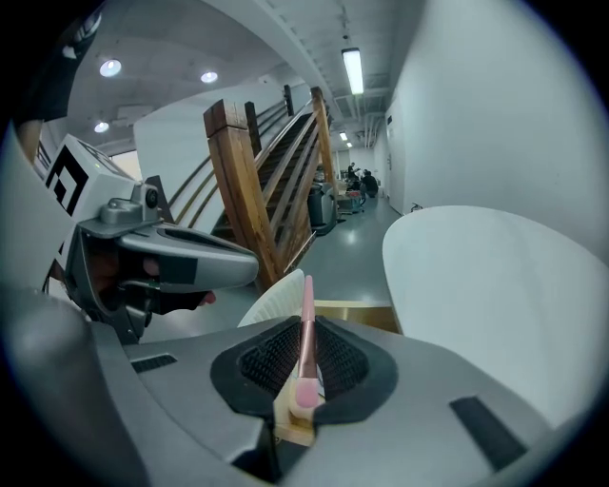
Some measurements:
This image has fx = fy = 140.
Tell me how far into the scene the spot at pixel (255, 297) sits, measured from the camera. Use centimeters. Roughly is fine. 121
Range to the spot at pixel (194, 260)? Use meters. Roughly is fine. 0.07
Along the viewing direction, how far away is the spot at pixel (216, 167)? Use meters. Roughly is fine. 0.60
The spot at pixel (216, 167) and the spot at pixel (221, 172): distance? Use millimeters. 43
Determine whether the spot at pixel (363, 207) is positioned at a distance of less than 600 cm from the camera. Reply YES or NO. YES.
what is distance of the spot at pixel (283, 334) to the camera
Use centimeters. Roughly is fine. 8
